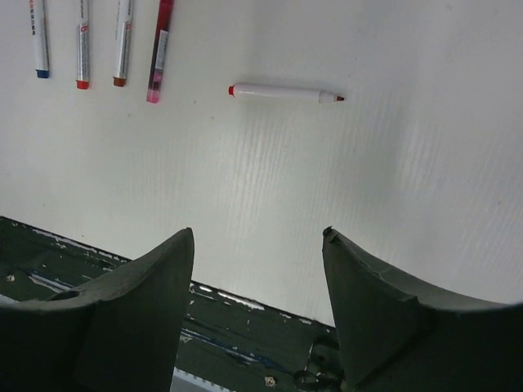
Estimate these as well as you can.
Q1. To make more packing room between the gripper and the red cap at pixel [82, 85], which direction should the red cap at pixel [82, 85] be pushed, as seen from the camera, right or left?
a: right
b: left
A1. b

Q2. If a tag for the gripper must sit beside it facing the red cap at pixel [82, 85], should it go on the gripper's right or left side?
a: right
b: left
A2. b

